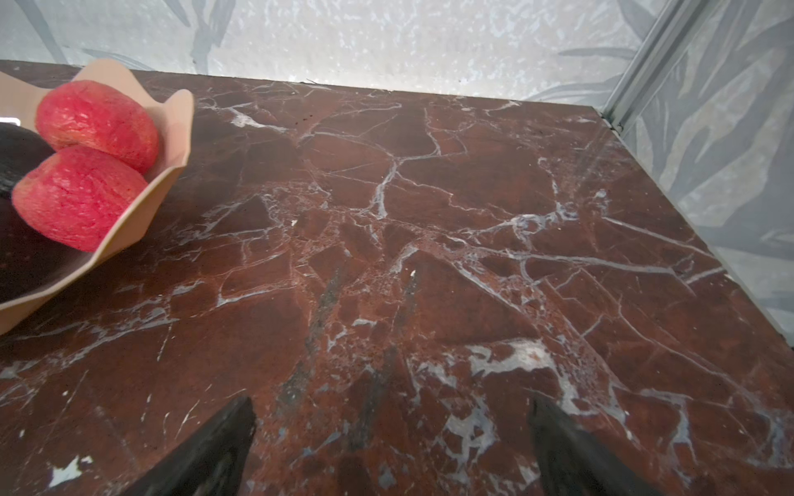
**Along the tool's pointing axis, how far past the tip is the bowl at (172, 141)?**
0.152 m

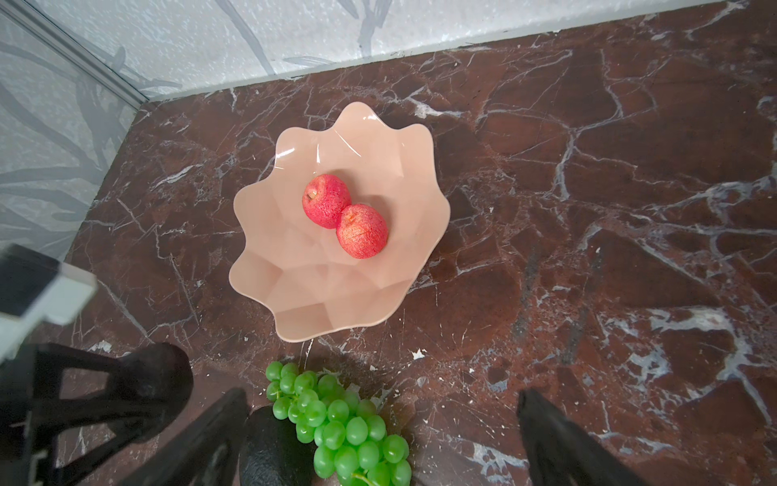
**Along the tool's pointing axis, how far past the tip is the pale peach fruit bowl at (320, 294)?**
0.193 m

